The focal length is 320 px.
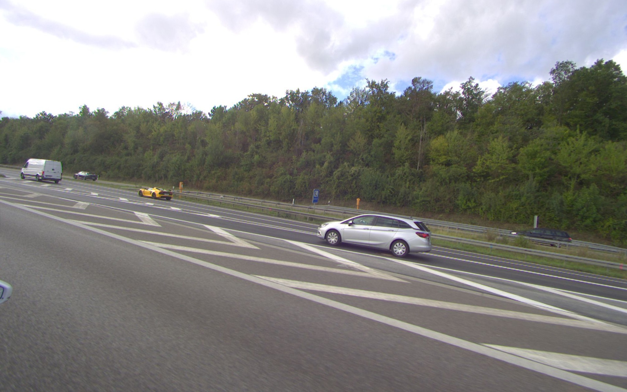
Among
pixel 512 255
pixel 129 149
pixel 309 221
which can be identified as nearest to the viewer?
pixel 512 255

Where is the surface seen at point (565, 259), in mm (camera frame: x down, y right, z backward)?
(3151, 15052, -19369)

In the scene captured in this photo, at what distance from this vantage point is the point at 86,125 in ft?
251

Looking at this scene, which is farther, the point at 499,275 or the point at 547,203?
the point at 547,203

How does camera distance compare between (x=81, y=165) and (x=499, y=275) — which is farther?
(x=81, y=165)

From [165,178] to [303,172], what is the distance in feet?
98.9

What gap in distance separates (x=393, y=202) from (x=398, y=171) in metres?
4.49

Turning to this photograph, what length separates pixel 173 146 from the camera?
6617cm

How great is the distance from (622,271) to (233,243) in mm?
24247

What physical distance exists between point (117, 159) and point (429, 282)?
77.8 meters

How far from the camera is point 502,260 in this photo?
57.0 feet

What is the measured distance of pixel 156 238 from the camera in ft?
29.9

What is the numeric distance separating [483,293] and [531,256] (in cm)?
1843

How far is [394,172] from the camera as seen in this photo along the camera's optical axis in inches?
1832

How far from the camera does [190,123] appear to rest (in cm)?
7762

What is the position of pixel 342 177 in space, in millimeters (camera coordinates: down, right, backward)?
(-3785, 4064, -47236)

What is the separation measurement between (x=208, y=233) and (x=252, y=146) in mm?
47843

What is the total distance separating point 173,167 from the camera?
60.4 m

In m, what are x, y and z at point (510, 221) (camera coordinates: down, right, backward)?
(1.89, 22.75, -37.47)

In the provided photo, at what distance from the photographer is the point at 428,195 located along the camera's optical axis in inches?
1651

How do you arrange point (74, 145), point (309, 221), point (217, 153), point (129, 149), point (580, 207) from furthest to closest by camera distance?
point (74, 145) → point (129, 149) → point (217, 153) → point (580, 207) → point (309, 221)

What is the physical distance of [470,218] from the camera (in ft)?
128

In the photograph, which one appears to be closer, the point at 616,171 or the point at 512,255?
the point at 512,255
